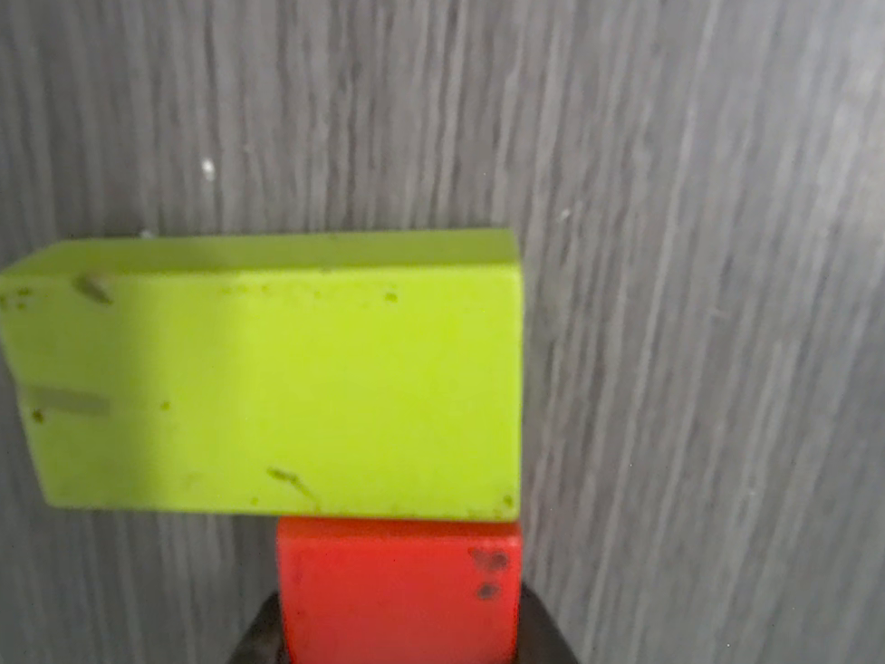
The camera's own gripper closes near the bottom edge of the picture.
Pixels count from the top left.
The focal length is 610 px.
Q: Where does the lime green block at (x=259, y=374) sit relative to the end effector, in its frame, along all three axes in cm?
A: Left 1.5 cm, up 4.9 cm, back 0.6 cm.
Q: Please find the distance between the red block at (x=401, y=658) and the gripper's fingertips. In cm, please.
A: 1.8 cm.
